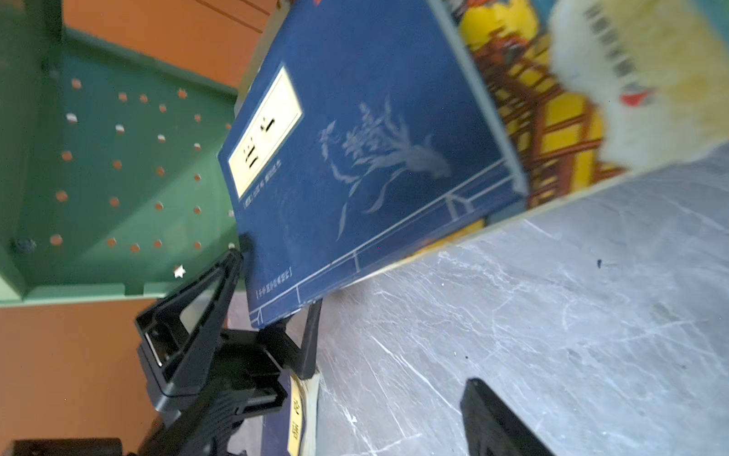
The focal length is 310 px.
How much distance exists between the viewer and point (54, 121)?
0.215 metres

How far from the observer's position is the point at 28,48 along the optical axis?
20.6 cm

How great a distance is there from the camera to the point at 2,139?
18.1 centimetres

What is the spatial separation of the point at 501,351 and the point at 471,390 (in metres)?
0.161

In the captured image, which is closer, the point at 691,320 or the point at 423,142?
the point at 423,142

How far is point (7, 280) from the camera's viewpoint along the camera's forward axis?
14.1cm

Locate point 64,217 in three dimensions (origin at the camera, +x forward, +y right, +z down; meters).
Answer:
(0.205, -0.213, -0.007)

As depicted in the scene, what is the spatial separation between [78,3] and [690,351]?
71.3cm

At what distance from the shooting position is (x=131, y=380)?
56.2cm

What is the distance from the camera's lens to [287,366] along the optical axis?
27.2 cm

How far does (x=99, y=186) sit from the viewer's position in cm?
22.4

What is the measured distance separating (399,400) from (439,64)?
0.282 metres

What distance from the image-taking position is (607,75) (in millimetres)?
84

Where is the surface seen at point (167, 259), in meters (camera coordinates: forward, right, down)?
(0.241, -0.161, 0.024)

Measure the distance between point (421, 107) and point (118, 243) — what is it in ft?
0.786

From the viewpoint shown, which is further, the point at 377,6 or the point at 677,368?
the point at 677,368

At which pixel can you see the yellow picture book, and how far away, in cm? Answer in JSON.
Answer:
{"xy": [557, 109], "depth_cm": 9.3}

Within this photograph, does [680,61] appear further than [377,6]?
No
